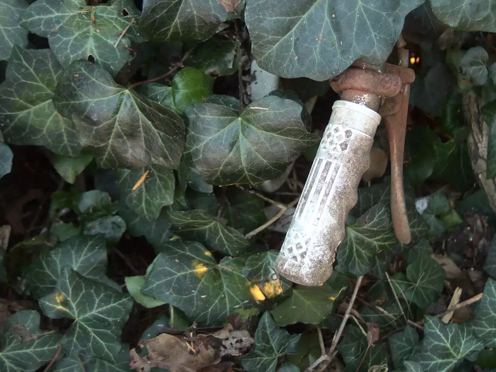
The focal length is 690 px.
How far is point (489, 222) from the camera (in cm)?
59.8
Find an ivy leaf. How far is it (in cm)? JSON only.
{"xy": [326, 0], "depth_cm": 44.3}
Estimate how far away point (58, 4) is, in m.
0.512
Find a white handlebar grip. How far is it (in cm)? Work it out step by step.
Location: (328, 195)
Endpoints: (297, 282), (360, 105)
Size in pixels = sqrt((360 - 297)^2 + (282 - 105)^2) = 188 px
Physical size: about 11.4 cm
Distance = focal length * physical size / size in pixels = 690 * 11.4 / 188 = 41.8 cm
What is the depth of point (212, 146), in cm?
48.6
